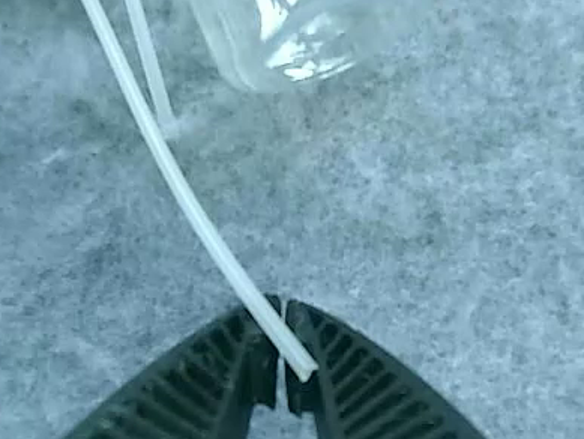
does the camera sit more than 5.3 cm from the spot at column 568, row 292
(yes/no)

Yes.

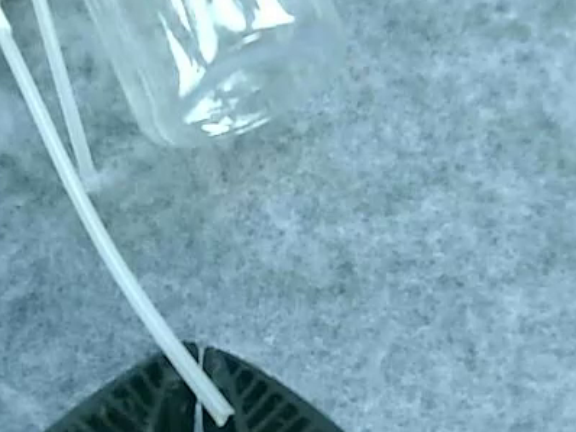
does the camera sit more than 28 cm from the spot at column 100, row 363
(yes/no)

No.

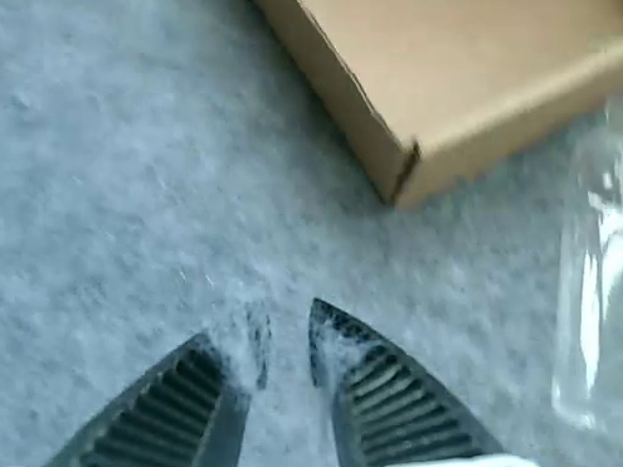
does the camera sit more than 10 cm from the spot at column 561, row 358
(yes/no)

Yes.

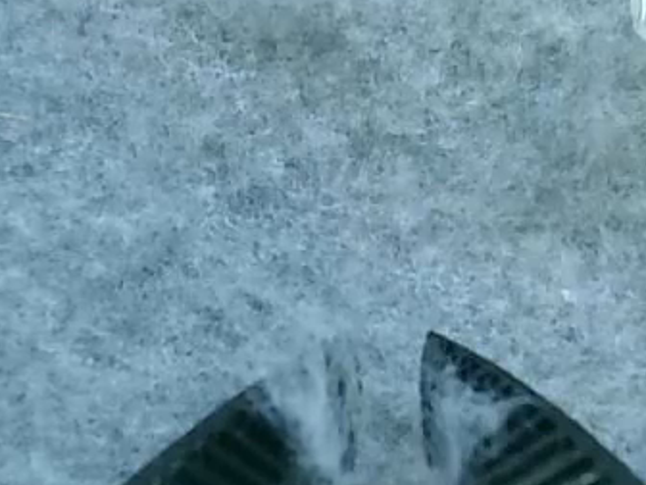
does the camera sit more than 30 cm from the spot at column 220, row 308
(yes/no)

No.

